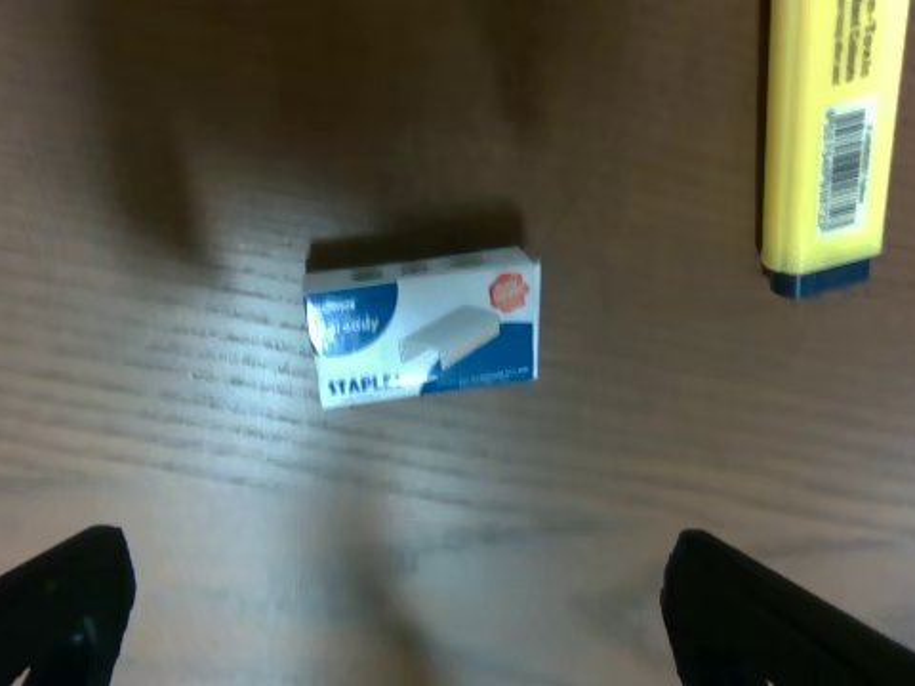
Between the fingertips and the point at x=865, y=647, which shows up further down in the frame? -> the point at x=865, y=647
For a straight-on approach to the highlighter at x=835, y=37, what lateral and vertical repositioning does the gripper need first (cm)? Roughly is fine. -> right 9, then up 7
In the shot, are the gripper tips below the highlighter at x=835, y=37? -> yes
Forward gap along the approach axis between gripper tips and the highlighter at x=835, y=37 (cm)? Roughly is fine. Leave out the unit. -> 7
